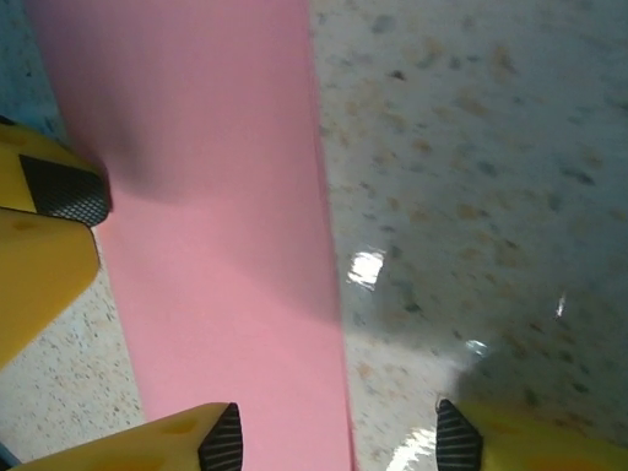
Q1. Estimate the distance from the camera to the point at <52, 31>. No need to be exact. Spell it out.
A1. one hundred thirty-five millimetres

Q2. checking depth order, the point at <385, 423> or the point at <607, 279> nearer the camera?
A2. the point at <607, 279>

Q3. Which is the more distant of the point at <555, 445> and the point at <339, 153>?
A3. the point at <339, 153>

